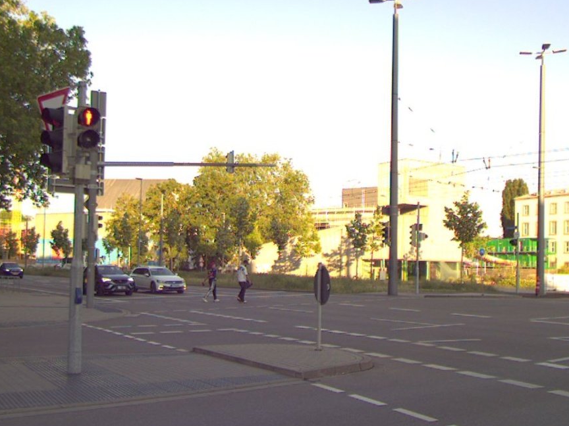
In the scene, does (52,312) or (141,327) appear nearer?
(141,327)

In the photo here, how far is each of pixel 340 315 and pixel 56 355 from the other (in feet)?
31.8

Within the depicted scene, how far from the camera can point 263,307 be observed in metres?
20.5

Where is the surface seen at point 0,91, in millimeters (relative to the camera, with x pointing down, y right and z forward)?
(-5467, -13223, 29849)

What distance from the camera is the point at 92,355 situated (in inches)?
355

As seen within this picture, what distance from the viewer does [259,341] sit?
10.4 metres

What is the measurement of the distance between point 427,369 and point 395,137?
25150mm

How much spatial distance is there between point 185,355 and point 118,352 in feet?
3.48

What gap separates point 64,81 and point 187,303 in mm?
15201

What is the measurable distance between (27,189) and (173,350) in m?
39.1

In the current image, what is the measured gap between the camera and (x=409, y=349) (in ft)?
34.3

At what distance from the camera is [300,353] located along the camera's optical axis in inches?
356

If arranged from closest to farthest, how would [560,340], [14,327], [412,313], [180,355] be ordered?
[180,355]
[560,340]
[14,327]
[412,313]

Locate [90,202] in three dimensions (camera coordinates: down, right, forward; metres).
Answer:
(-0.38, -7.02, 23.15)

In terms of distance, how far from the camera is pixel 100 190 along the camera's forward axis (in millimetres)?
23842

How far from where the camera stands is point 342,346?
10.0 metres

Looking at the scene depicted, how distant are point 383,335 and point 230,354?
4199mm

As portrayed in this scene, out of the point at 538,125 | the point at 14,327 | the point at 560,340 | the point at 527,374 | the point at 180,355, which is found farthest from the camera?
the point at 538,125

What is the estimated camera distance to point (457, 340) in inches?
469

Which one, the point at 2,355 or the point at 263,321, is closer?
the point at 2,355

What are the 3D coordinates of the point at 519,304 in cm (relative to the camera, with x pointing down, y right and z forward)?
(297, 783, 2201)

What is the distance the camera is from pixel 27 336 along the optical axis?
11612 mm

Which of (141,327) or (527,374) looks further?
(141,327)
